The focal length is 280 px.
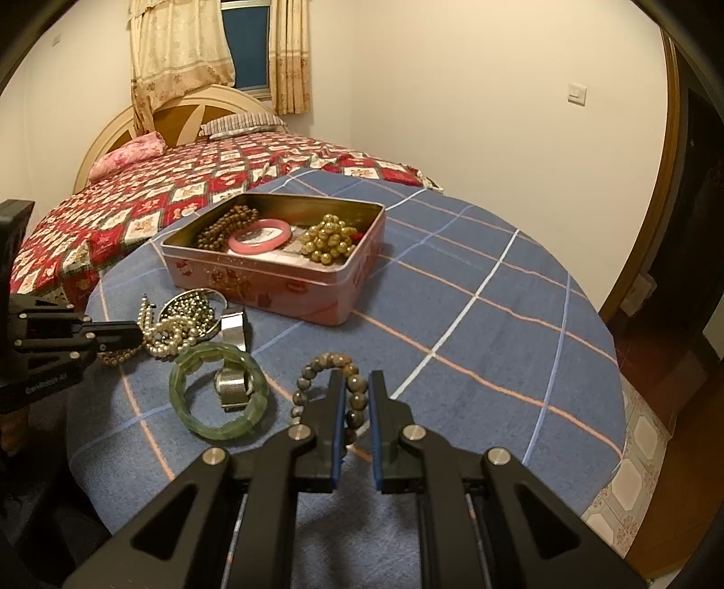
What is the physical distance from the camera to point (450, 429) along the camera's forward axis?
0.15 meters

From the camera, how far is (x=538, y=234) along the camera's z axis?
1122mm

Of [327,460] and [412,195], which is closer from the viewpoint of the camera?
[327,460]

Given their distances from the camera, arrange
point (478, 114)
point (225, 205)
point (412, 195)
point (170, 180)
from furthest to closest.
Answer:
point (478, 114) → point (170, 180) → point (412, 195) → point (225, 205)

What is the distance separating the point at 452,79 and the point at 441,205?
143.7cm

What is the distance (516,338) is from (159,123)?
8.292 feet

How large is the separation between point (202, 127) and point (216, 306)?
2.29m

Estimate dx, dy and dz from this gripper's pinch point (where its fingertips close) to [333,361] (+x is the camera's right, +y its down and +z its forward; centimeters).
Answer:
(-1.1, -1.2, 0.1)

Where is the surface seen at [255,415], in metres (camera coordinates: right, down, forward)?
(-0.054, 0.058, 0.139)

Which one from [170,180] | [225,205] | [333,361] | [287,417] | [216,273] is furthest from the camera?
[170,180]

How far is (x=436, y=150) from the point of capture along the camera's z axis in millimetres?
1516

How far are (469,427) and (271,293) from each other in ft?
0.56

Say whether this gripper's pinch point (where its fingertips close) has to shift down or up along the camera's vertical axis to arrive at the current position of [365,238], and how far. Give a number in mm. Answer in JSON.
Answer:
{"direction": "up", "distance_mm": 95}

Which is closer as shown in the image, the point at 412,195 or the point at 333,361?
the point at 333,361

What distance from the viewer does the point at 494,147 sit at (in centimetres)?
114.2

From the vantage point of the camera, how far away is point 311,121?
6.856 ft

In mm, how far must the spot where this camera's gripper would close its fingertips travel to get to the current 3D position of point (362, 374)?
52

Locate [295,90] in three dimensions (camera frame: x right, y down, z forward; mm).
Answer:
(-484, -1822, 1750)

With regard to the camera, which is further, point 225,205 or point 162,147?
point 162,147

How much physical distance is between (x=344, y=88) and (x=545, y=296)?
2693 millimetres

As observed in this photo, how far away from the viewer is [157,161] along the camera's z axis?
114.7 centimetres

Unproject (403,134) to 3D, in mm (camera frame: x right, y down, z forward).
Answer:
(366, -1272, 1709)

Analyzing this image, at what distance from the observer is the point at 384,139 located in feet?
6.25

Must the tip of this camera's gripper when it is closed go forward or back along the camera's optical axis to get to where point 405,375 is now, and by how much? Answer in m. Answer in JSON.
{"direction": "forward", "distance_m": 0.051}

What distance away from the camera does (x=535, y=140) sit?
2.996 feet

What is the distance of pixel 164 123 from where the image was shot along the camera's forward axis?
1426 millimetres

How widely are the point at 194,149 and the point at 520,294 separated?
1.81 metres
